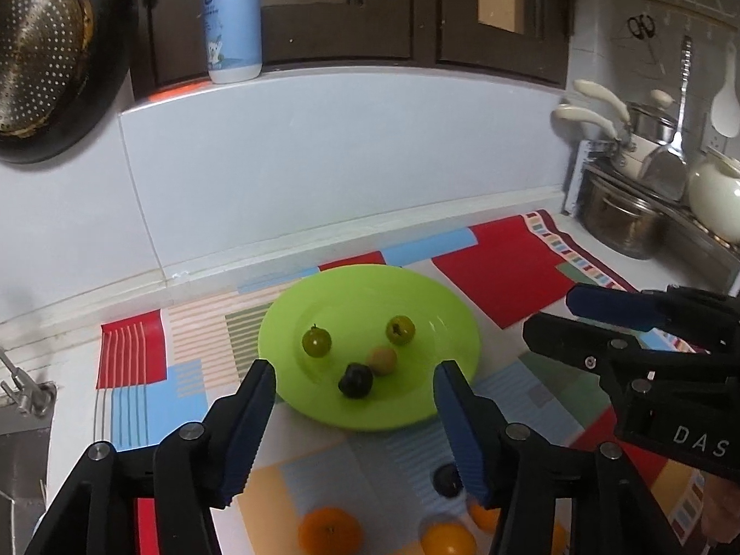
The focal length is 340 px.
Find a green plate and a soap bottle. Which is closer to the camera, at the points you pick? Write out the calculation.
Green plate: pixel (350, 301), depth ≈ 38.0 cm
Soap bottle: pixel (231, 33), depth ≈ 24.6 cm
Compare the depths: 24.6 < 38.0
Closer to the camera: soap bottle
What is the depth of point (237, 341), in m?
0.339
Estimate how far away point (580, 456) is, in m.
0.063
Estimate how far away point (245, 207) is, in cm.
35.6
